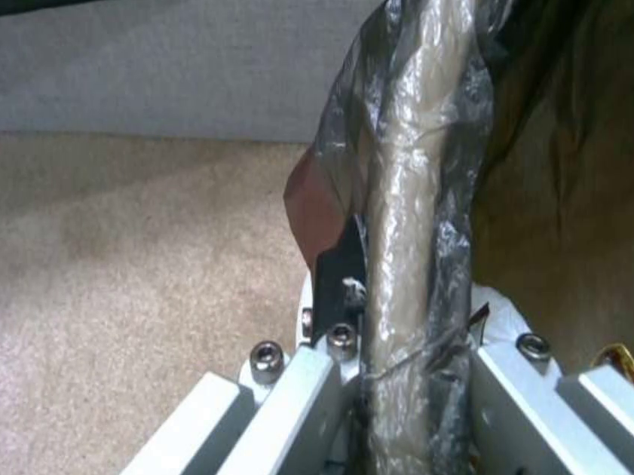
How far is the surface at (38,177) from me, looking through this camera?

18.9 inches

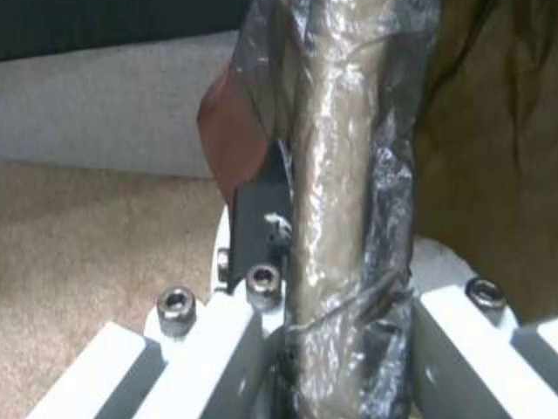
How far is the surface at (85,118) from me, looking through this camera?

17.8 inches

